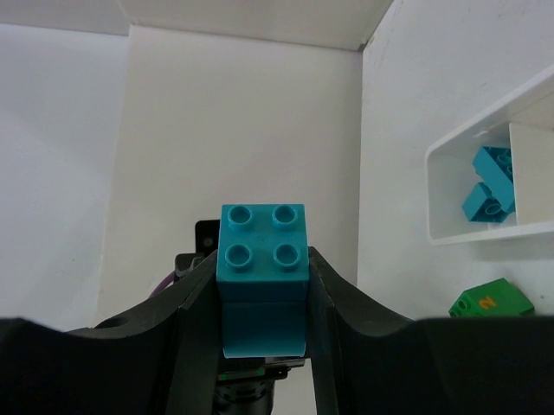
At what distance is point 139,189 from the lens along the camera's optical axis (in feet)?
2.462

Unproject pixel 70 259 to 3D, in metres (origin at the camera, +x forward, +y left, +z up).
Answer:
(0.780, 0.480, -0.115)

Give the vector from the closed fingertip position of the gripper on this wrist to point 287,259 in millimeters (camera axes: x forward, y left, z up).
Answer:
(-33, -8, 2)

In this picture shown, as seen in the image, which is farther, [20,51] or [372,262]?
[20,51]

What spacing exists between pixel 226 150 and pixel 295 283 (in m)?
0.698

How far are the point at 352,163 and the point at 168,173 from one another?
1.393 ft

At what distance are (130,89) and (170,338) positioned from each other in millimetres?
823

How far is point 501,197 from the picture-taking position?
0.266 metres

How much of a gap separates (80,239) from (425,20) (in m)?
0.809

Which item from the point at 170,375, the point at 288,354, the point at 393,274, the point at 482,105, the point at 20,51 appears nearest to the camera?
the point at 170,375

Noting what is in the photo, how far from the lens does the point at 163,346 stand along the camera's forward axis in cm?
6.4

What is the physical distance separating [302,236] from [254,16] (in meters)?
0.745

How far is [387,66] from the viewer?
61.9 cm

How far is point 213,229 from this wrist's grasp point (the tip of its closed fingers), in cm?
18.1

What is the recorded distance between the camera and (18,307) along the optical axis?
2.496ft

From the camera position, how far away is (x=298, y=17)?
71.9 centimetres

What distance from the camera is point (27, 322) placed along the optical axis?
0.115ft

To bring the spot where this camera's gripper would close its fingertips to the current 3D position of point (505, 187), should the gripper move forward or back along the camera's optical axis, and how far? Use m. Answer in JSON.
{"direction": "forward", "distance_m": 0.114}

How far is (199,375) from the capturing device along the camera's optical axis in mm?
90

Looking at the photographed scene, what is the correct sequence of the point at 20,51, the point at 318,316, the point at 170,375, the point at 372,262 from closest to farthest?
the point at 170,375 → the point at 318,316 → the point at 372,262 → the point at 20,51

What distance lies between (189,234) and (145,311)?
694 mm

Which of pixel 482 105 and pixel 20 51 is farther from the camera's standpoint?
pixel 20 51

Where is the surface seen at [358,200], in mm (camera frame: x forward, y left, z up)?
(804, -188, 23)

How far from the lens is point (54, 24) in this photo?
805mm

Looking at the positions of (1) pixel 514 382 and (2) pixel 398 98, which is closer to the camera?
(1) pixel 514 382

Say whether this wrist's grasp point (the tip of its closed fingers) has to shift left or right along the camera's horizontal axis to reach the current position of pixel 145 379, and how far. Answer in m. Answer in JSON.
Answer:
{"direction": "left", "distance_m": 0.017}

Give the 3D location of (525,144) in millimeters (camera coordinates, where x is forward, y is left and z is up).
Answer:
(251, -183, 48)
